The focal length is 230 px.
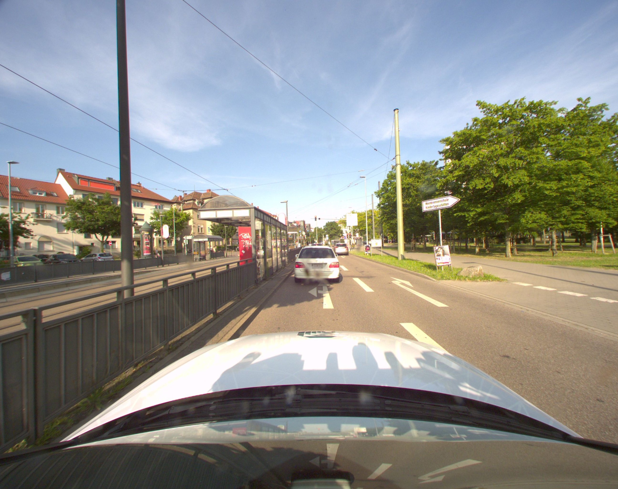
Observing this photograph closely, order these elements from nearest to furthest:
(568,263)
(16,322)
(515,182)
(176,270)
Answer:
(16,322)
(568,263)
(515,182)
(176,270)

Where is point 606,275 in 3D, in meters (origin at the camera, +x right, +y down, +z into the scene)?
(9.62, 1.04, 7.59)

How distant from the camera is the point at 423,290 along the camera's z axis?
23.9 feet

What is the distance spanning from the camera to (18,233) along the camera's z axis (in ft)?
67.6

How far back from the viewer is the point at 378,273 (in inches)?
449

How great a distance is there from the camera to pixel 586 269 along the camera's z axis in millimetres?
8859

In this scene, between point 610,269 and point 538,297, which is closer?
point 538,297

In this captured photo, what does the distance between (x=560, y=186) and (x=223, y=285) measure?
15865 millimetres

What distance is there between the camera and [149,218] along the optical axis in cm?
5293

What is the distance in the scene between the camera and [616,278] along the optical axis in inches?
279

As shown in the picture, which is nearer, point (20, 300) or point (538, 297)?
point (538, 297)

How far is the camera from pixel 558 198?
12380 mm

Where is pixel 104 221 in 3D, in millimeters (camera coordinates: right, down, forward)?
(-32005, -3240, 35471)

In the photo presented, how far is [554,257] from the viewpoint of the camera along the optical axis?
45.4 feet

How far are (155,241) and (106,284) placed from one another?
47.6 meters

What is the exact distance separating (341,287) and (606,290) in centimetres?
686

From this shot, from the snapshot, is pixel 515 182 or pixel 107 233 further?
pixel 107 233

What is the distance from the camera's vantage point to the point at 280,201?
17.5 meters

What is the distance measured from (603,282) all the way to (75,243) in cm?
6182

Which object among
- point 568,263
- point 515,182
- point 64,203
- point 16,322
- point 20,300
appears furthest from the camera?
point 64,203

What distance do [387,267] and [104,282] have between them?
611 inches

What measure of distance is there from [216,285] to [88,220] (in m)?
43.3

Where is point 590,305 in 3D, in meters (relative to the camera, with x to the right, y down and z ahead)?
(6.00, 1.32, 5.00)
